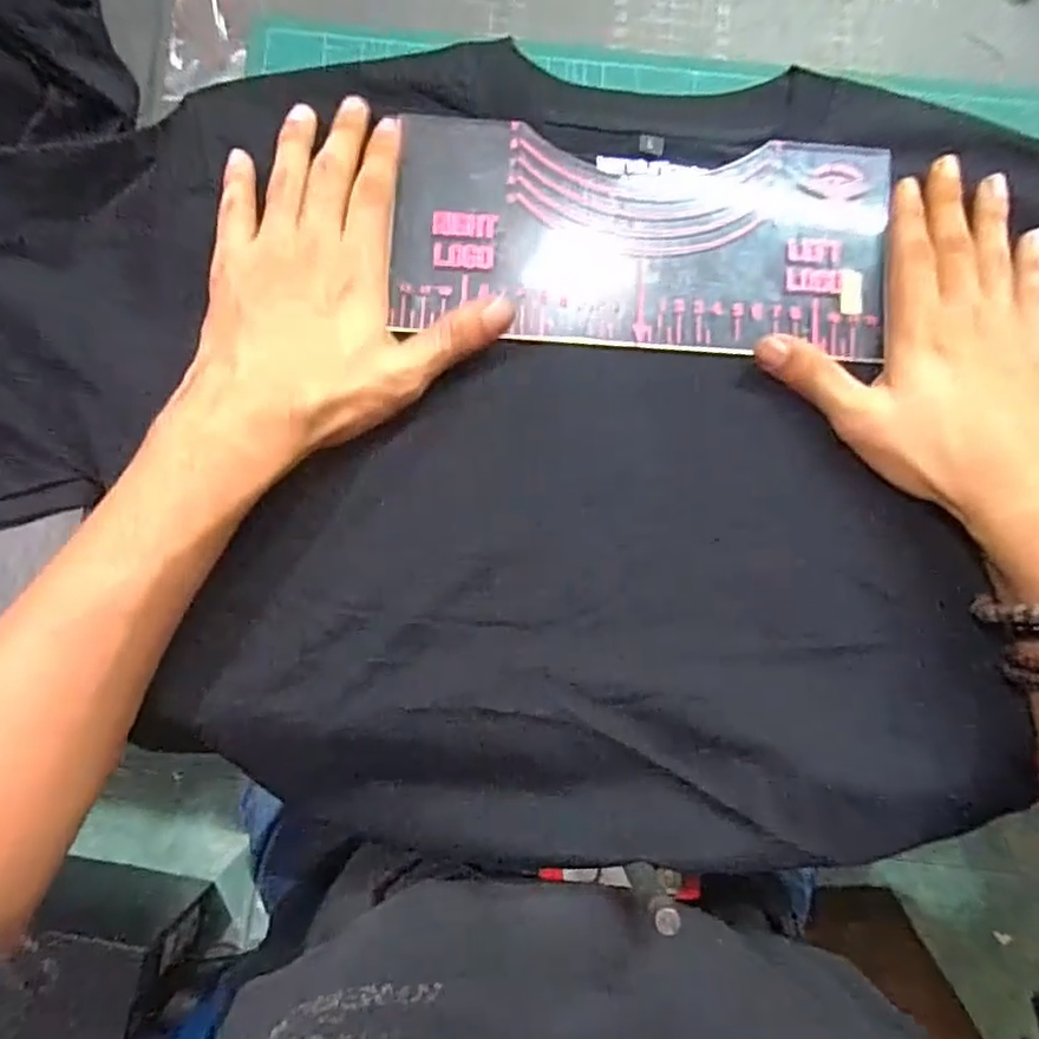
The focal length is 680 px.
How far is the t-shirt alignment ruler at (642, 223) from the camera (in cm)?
35.1
